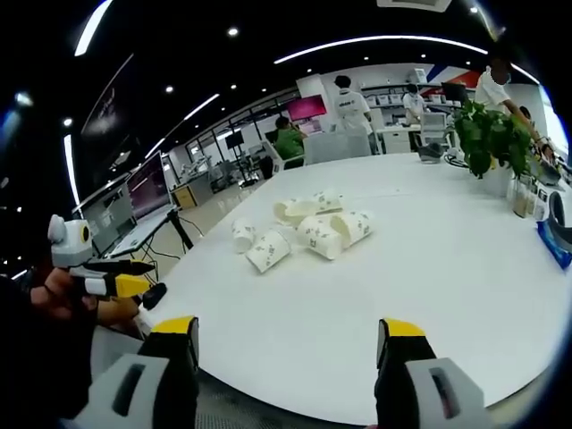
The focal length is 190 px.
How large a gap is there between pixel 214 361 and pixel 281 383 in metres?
0.121

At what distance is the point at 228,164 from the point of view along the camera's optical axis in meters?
5.245

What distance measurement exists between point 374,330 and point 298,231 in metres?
0.252

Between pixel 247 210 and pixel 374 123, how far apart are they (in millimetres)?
2451

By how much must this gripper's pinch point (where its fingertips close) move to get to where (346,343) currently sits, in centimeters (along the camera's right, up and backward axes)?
(6.9, -10.1, -8.4)

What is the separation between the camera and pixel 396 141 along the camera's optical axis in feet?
6.922

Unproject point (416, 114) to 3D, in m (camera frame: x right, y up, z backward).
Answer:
(2.419, 2.139, -2.422)

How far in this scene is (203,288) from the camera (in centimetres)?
41.4

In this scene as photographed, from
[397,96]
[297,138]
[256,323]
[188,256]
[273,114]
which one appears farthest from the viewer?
[273,114]

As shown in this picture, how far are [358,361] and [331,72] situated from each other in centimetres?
513.9

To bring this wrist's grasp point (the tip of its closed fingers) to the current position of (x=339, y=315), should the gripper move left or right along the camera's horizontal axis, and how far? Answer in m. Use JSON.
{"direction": "right", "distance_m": 0.067}

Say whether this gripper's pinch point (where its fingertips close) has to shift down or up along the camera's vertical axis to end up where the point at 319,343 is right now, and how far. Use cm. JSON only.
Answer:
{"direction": "down", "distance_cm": 10.6}

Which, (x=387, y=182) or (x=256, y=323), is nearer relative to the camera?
(x=256, y=323)

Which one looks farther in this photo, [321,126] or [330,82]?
[330,82]

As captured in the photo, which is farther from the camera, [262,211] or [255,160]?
[255,160]

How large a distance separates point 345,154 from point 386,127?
2054mm

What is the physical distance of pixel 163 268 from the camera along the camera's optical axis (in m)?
2.239

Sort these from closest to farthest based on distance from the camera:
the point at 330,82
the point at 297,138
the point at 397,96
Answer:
1. the point at 297,138
2. the point at 397,96
3. the point at 330,82

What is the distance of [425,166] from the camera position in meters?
0.634

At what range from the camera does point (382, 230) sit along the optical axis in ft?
1.287

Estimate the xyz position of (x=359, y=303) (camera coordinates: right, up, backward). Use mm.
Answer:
(113, -117, -261)

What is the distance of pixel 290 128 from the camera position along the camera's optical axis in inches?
85.29

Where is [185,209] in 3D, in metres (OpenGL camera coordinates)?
(-2.899, 0.539, -4.778)

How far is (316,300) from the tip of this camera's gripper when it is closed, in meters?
0.183

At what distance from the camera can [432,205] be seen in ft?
1.317

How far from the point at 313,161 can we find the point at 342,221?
3.056 ft

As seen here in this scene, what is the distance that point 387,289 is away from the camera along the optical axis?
0.263 metres
